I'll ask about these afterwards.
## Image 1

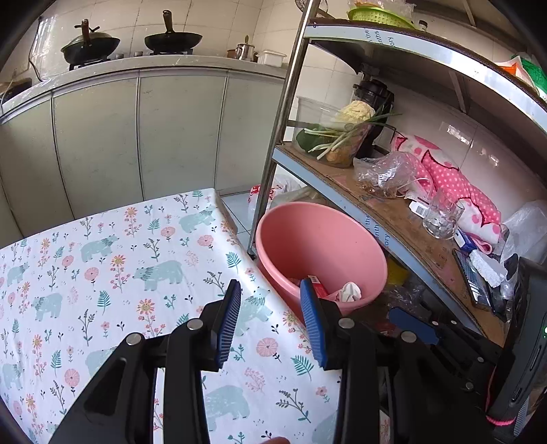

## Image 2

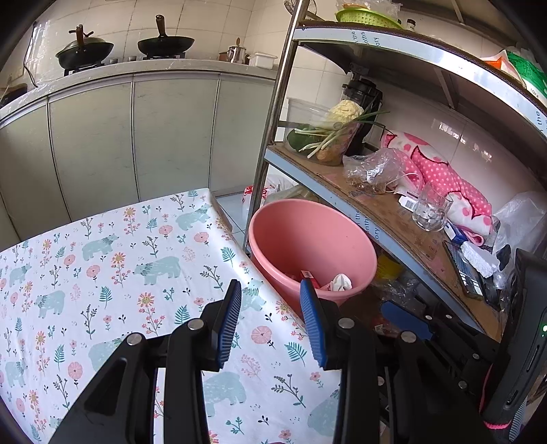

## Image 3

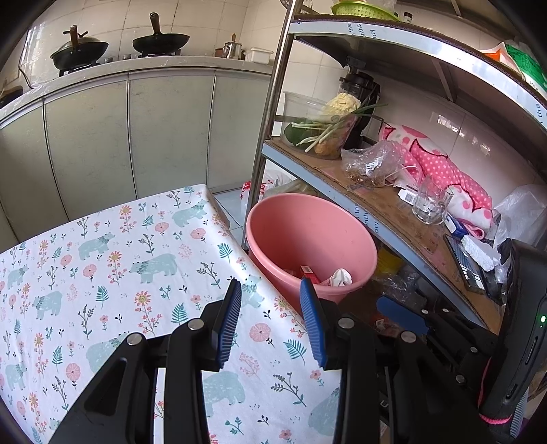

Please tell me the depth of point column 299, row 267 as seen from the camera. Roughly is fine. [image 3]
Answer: 20 inches
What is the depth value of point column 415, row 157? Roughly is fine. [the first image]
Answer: 14 inches
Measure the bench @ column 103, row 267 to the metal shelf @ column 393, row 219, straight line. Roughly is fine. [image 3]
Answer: 20 inches
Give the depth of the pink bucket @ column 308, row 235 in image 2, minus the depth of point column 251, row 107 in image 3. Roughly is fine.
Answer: -20 inches
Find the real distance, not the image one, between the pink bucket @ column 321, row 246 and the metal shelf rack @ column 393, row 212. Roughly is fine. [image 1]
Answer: 7 inches
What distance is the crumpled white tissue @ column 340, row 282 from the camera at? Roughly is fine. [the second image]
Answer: 13 inches
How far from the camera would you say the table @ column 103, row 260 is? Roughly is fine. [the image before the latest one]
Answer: 9 inches
